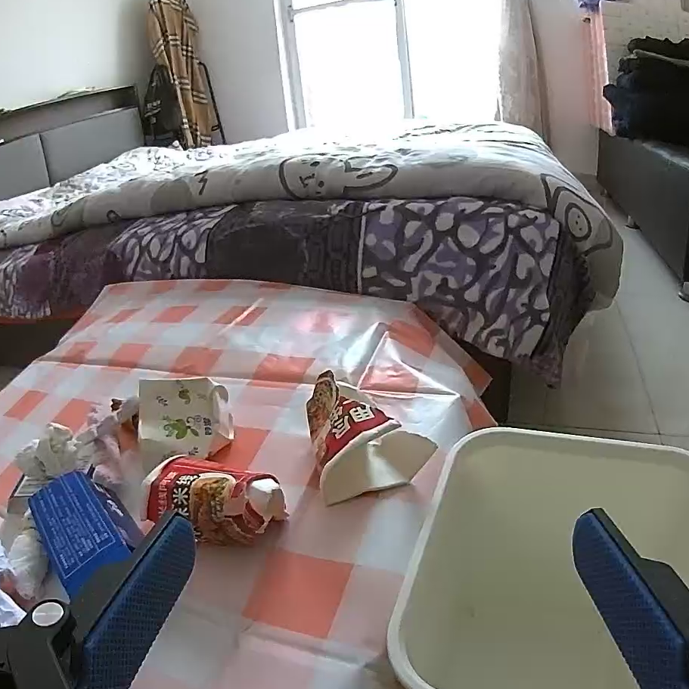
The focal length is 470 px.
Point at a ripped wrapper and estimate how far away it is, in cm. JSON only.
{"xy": [363, 451], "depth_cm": 31.3}
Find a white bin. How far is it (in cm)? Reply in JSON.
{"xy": [501, 645], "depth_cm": 40.2}
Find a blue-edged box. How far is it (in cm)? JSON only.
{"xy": [85, 529], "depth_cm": 26.6}
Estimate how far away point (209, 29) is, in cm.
219.2
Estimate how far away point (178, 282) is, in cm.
72.6
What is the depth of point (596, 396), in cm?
82.7
